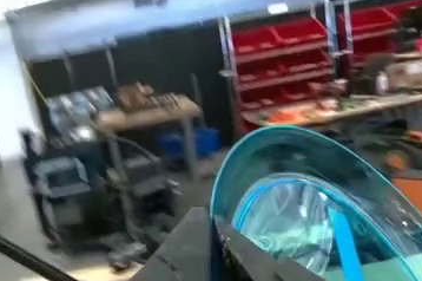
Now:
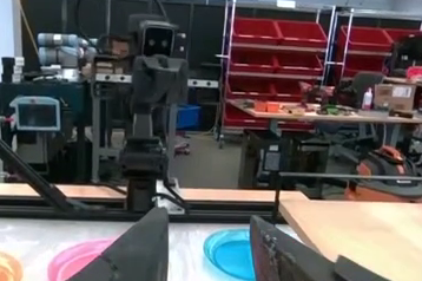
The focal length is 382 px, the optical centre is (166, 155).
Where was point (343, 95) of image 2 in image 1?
[357, 84]
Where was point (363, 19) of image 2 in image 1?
[360, 3]
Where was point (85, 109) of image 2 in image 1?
[105, 157]
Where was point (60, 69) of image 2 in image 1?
[75, 130]
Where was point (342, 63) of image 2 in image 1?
[349, 50]
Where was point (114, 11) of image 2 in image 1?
[116, 57]
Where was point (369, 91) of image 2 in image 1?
[382, 75]
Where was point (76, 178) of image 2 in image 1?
[113, 228]
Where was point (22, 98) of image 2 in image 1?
[46, 165]
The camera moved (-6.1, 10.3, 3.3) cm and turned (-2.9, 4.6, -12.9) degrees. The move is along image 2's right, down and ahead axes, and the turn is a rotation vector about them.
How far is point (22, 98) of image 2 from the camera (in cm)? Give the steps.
Match in image 1: (46, 165)
Lens distortion: small
Corrected for the turn = (46, 165) rotated by (2.9, -4.6, 12.9) degrees = (14, 114)
Shift in y = 114 - 98 = 16 px
Pixels from centre = 114 - 155 = -41 px
Depth = (focal length * move down - pixels from centre * move ahead) / shift = (382 * 10.3 - (-41) * 3.3) / 16 = (3934.6 - (-135.3)) / 16 = 4069.9 / 16 = 254.4 cm
